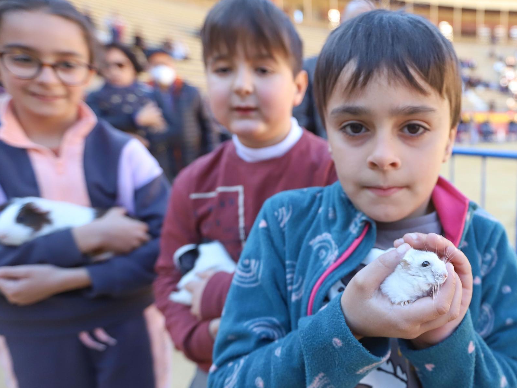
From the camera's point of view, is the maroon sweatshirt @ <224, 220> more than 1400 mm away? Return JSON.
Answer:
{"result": false}
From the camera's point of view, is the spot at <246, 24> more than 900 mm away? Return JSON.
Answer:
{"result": false}
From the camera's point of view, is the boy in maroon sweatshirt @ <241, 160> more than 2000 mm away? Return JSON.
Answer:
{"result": false}
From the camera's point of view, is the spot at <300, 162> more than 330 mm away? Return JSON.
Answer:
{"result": true}
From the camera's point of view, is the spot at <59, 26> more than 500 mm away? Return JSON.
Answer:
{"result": true}
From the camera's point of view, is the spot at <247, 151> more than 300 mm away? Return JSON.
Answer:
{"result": true}
